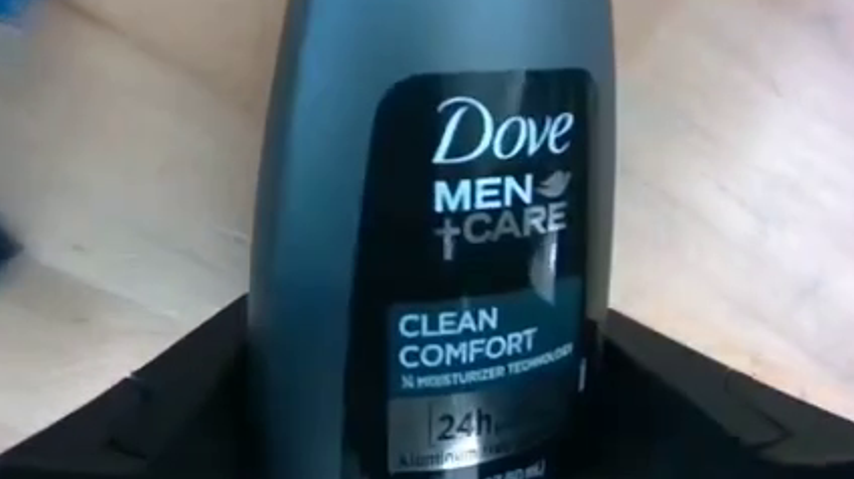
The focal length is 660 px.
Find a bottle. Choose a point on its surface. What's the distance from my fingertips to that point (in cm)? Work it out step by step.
Where the fingertips would meet: at (421, 328), depth ≈ 10.9 cm
Bottle: at (436, 208), depth ≈ 6.8 cm
Forward = object depth - fingertip depth = 6.8 - 10.9 = -4.1 cm
Right of the fingertips ≈ -0.3 cm
Down from the fingertips ≈ -1.9 cm
Straight-line distance = √(forward² + right² + down²) = √((-4.1)² + (-0.3)² + (-1.9)²) = 4.5 cm
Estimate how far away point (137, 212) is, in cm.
10.9
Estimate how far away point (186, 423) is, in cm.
6.4
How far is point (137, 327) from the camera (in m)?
0.122
